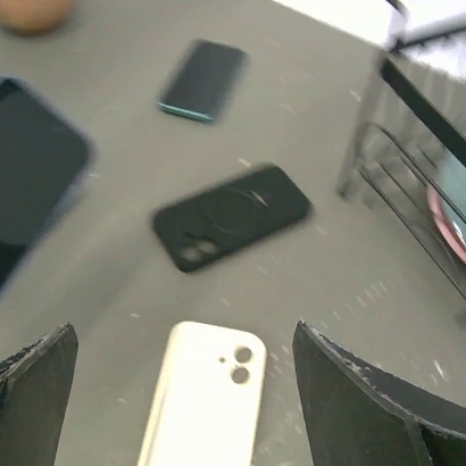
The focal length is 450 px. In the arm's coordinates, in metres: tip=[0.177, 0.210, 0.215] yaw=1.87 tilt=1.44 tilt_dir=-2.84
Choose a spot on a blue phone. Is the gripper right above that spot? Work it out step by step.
Blue phone: pixel (198, 93)
Where the gripper would land: (184, 454)
Offset right in the picture ≈ 0.010 m
Offset up in the picture ≈ 0.398 m
Picture right, in the arm's axes = (cos(yaw), sin(yaw)) = (cos(1.87), sin(1.87)) = (-0.295, 0.956)
Picture up, in the arm's axes = (-sin(yaw), cos(yaw)) = (-0.956, -0.295)
Move = offset right · picture right + offset up · picture up = 0.010 · (-0.295, 0.956) + 0.398 · (-0.956, -0.295) = (-0.383, -0.108) m
Target = tip + move = (0.177, 0.210) + (-0.383, -0.108) = (-0.206, 0.102) m
Length of the move = √((-0.383)² + (-0.108)²) = 0.398 m
Lined up (within 0.02 m)? 0.398 ≥ 0.02, so no
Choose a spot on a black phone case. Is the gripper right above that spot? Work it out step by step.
Black phone case: pixel (215, 223)
Where the gripper would land: (184, 454)
Offset right in the picture ≈ 0.026 m
Offset up in the picture ≈ 0.204 m
Picture right, in the arm's axes = (cos(yaw), sin(yaw)) = (cos(1.87), sin(1.87)) = (-0.295, 0.956)
Picture up, in the arm's axes = (-sin(yaw), cos(yaw)) = (-0.956, -0.295)
Move = offset right · picture right + offset up · picture up = 0.026 · (-0.295, 0.956) + 0.204 · (-0.956, -0.295) = (-0.203, -0.035) m
Target = tip + move = (0.177, 0.210) + (-0.203, -0.035) = (-0.026, 0.175) m
Length of the move = √((-0.203)² + (-0.035)²) = 0.206 m
Lined up (within 0.02 m)? 0.206 ≥ 0.02, so no
